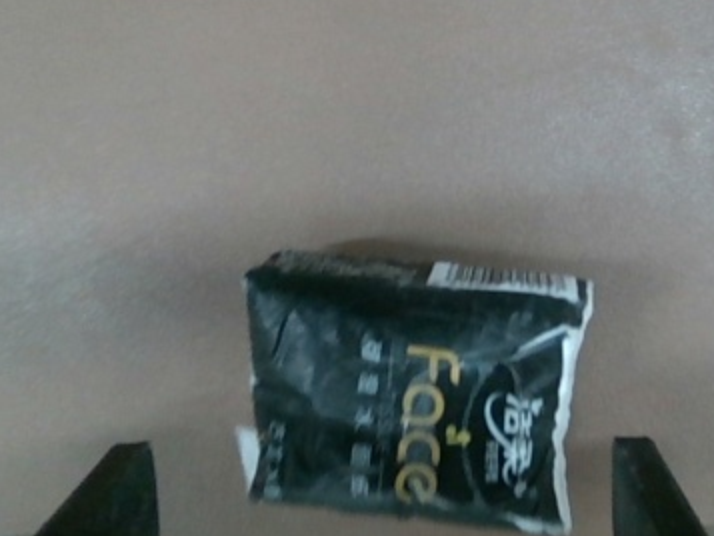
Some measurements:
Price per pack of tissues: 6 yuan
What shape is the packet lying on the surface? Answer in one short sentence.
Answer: It is roughly rectangular.
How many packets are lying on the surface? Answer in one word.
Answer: One
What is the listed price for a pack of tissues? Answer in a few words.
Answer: 6 yuan
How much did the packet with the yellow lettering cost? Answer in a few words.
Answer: Can't tell from the photo.
With depth held fixed, what translation aligns the gripper with the black wrapper at [415, 395]?
Answer: About 0.6 cm right and 1.5 cm up.
